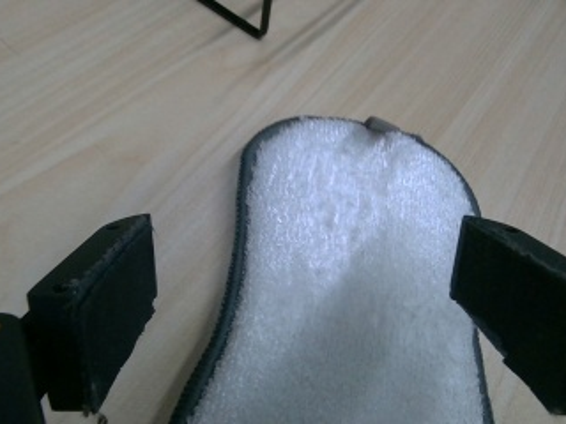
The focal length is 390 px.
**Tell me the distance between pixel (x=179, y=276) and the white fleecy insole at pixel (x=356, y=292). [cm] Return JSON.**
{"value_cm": 6.5}

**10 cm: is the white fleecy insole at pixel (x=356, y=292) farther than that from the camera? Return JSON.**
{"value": true}

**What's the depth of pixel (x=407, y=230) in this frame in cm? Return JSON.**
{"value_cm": 15.6}

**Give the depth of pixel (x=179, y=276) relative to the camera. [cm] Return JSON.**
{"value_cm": 13.5}

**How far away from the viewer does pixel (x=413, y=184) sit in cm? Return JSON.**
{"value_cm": 16.4}

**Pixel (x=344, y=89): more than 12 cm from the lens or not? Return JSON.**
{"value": true}

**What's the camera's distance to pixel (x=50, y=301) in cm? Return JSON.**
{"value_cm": 6.0}

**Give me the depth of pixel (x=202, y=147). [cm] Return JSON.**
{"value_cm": 16.1}

